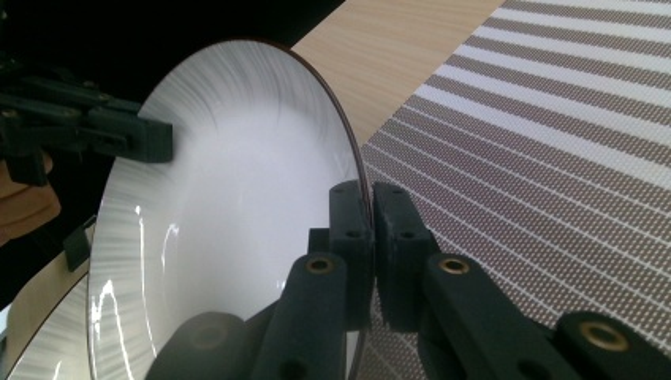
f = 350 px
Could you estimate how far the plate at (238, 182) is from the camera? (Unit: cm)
~17.9 centimeters.

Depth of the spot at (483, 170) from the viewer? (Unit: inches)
~7.5 inches.

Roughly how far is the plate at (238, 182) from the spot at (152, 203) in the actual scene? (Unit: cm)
~5.7 centimeters.

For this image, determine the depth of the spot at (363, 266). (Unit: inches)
~3.1 inches.

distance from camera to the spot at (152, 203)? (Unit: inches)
~7.7 inches.

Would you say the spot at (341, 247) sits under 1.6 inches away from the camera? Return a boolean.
False

